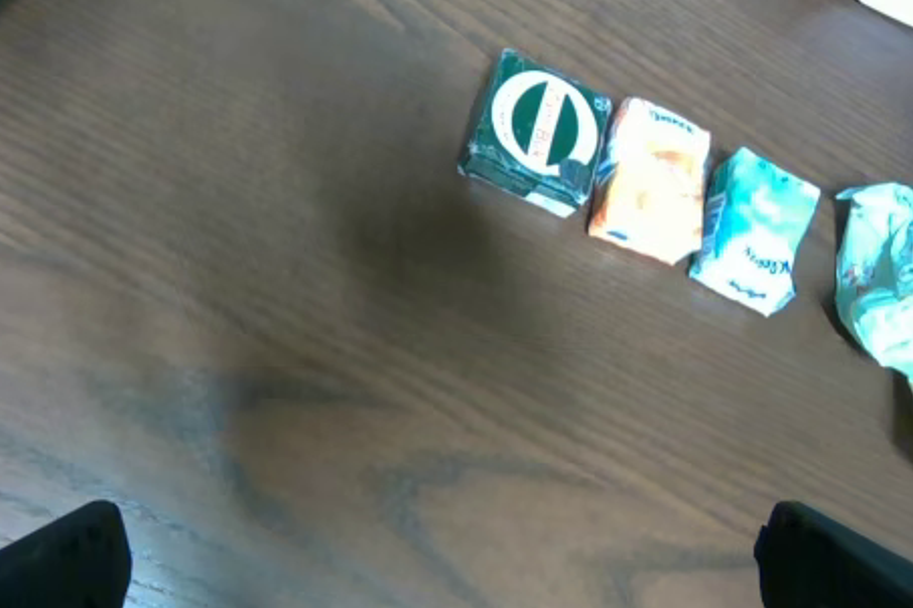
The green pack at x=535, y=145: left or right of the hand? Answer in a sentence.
Relative to the end effector, the green pack at x=535, y=145 falls on the right.
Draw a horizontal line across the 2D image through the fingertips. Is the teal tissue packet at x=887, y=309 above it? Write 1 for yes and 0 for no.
1.
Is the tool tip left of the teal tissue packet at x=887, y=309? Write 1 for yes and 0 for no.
1
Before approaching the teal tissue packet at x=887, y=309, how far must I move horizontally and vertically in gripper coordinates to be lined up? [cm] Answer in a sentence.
To line the gripper up with the teal tissue packet at x=887, y=309 in its own frame, it should move 23.0 centimeters right and 7.3 centimeters down.
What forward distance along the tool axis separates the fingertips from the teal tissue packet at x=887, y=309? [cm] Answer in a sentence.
For the fingertips to be even with the teal tissue packet at x=887, y=309, the arm must advance 22.9 centimeters.
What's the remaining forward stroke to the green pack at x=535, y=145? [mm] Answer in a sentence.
To be level with the green pack at x=535, y=145, the gripper must still advance 241 millimeters.
